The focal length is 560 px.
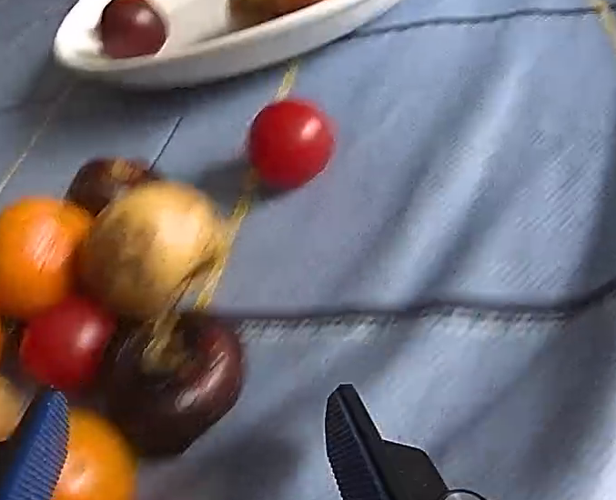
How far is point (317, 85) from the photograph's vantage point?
0.809 ft

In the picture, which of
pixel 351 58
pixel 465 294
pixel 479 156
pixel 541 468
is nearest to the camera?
pixel 541 468

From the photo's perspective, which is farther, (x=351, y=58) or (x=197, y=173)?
(x=351, y=58)

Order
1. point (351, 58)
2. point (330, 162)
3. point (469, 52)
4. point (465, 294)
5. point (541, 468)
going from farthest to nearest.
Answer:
point (351, 58) > point (469, 52) > point (330, 162) > point (465, 294) > point (541, 468)

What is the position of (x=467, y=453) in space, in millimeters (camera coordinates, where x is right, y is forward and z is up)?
(40, 126, -48)

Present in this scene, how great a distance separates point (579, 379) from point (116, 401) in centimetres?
12.3

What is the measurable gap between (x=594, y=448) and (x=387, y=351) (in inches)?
2.48

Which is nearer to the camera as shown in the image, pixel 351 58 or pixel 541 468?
pixel 541 468

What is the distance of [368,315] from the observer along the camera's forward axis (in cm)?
16.2

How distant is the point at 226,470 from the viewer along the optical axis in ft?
0.456

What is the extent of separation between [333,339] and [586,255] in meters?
0.080

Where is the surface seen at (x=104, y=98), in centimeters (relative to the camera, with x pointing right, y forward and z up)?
(-11.7, 30.4, 9.0)

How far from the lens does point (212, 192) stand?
0.218 m

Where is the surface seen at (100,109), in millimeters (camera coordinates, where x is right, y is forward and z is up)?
(-115, 295, 81)

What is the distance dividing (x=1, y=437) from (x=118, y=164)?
109 millimetres

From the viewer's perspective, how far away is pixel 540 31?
0.228 m

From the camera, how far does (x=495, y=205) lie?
6.85 inches

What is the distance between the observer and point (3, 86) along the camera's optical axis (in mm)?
384

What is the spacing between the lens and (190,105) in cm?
26.6

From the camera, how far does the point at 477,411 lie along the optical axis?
132 mm

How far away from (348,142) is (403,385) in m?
0.106

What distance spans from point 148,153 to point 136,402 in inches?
5.57
